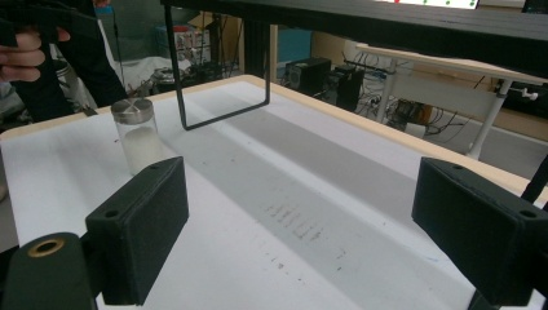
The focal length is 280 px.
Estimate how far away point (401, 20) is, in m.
0.18
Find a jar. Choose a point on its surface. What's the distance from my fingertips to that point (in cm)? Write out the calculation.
Where the fingertips would meet: at (295, 171), depth ≈ 11.2 cm
Jar: at (136, 134), depth ≈ 32.0 cm
Forward = object depth - fingertip depth = 32.0 - 11.2 = 20.8 cm
Right of the fingertips ≈ -16.6 cm
Down from the fingertips ≈ -2.9 cm
Straight-line distance = √(forward² + right² + down²) = √(20.8² + (-16.6)² + (-2.9)²) = 26.8 cm
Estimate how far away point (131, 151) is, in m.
0.33
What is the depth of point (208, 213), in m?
0.30
